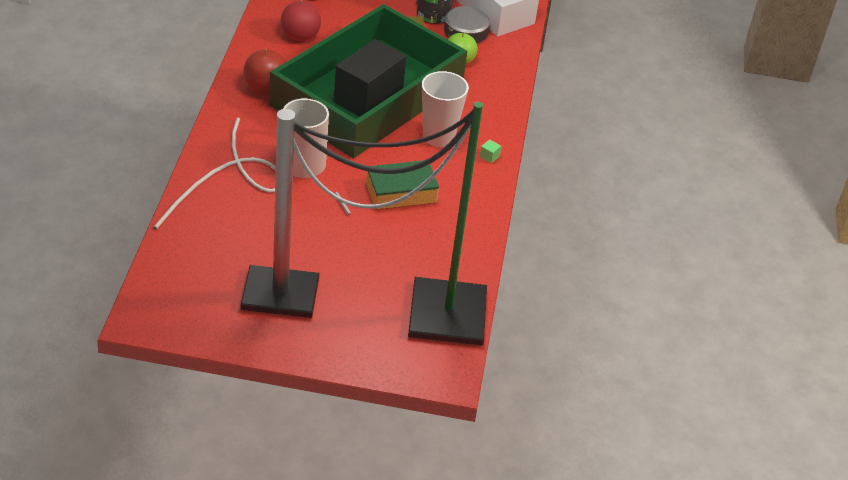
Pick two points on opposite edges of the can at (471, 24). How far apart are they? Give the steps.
True span ≈ 8.3 cm
Edges: (445, 19), (488, 28)
Apparent span = √((488 − 445)² + (28 − 19)²) = 44 px
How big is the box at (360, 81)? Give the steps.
True span ≈ 14.6 cm
Edges: (334, 101), (402, 53)
Apparent span = √((402 − 334)² + (101 − 53)²) = 83 px
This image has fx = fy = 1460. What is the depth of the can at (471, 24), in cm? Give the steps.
Depth = focal length × true span / apparent span = 1460 × 8.3 / 44 = 275.4 cm
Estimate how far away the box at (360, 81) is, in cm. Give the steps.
Depth = focal length × true span / apparent span = 1460 × 14.6 / 83 = 256.8 cm
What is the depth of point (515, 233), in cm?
359.0
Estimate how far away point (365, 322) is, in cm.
221.8
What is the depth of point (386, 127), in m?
2.526
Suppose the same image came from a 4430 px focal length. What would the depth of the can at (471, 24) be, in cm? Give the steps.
Depth = focal length × true span / apparent span = 4430 × 8.3 / 44 = 835.7 cm
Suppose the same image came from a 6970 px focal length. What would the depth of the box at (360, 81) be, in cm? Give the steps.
Depth = focal length × true span / apparent span = 6970 × 14.6 / 83 = 1226.0 cm
